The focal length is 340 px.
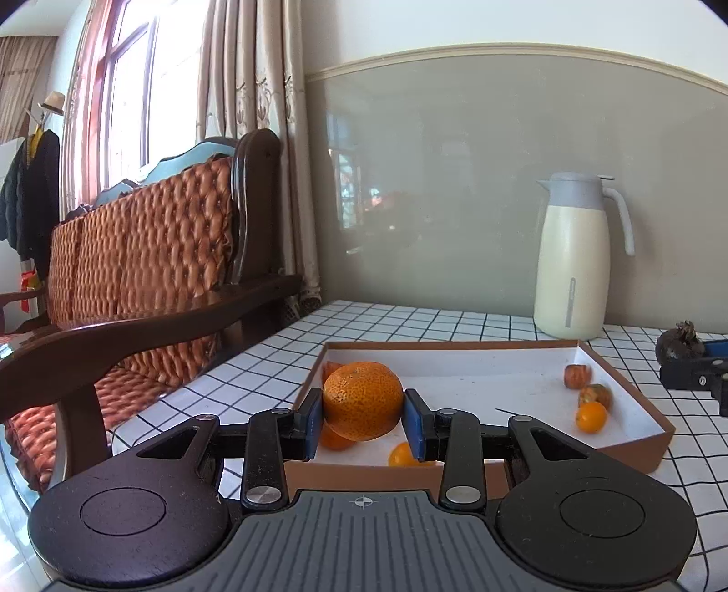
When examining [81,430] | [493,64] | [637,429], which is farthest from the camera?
[493,64]

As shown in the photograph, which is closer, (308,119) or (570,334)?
(570,334)

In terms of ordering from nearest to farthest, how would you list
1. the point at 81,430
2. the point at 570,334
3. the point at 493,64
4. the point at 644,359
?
the point at 81,430
the point at 644,359
the point at 570,334
the point at 493,64

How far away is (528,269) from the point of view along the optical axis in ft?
2.034

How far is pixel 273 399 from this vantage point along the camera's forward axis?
1.239 feet

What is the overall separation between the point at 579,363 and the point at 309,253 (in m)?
0.602

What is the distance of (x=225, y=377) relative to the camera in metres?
0.425

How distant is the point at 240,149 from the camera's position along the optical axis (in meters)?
0.620

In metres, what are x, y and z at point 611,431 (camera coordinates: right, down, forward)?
(0.253, 0.119, 0.263)

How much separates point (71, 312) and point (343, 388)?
1.495 meters

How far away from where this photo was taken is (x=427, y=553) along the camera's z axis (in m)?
0.045

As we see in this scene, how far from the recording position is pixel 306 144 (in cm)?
70.3

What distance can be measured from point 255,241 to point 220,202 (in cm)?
11.6

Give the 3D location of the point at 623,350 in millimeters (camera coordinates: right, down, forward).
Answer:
(424, 59, 432)

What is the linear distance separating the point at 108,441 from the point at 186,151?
0.754m

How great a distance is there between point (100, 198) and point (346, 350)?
4.242ft

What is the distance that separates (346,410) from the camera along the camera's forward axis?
135 millimetres

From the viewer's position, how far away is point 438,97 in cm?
59.1

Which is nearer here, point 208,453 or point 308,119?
point 208,453

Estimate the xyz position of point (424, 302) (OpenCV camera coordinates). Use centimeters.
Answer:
(13.4, -2.7, 73.3)

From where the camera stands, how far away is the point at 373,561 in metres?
0.044

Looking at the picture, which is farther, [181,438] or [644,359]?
[644,359]

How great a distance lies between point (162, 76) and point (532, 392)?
5.589ft
